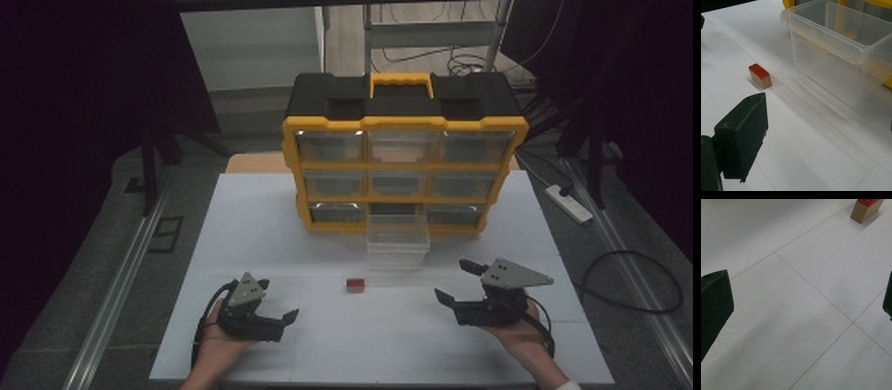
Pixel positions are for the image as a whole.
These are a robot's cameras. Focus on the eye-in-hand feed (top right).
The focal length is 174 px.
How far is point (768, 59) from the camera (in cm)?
31.4
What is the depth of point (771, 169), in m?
0.176
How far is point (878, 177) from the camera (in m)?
0.171
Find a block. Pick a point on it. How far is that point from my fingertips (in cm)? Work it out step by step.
Where the fingertips would meet: pixel (827, 105), depth ≈ 11.2 cm
Block: pixel (760, 76), depth ≈ 24.3 cm
Forward = object depth − fingertip depth = 24.3 − 11.2 = 13.1 cm
Right of the fingertips ≈ -8.4 cm
Down from the fingertips ≈ -3.4 cm
Distance = √(forward² + right² + down²) = √(13.1² + (-8.4)² + (-3.4)²) = 15.9 cm
